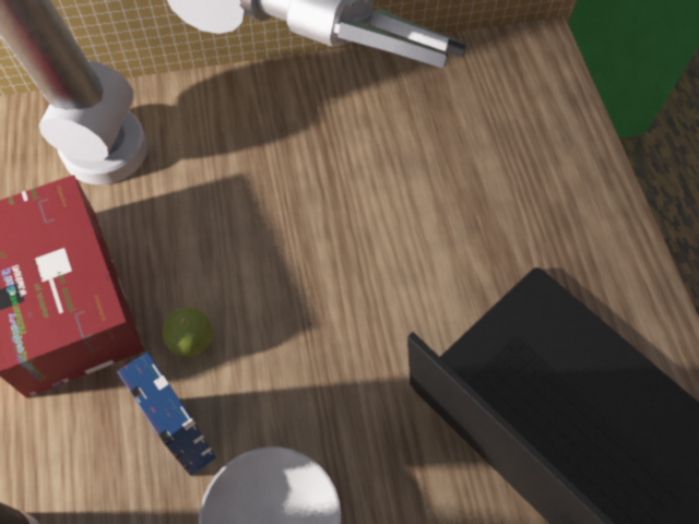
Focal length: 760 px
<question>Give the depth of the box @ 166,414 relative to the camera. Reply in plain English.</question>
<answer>The box @ 166,414 sits about 75 centimeters away.</answer>
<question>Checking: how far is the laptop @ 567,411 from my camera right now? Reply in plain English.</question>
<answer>Roughly 92 centimeters.</answer>
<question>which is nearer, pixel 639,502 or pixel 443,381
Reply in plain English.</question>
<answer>Closer: pixel 443,381</answer>
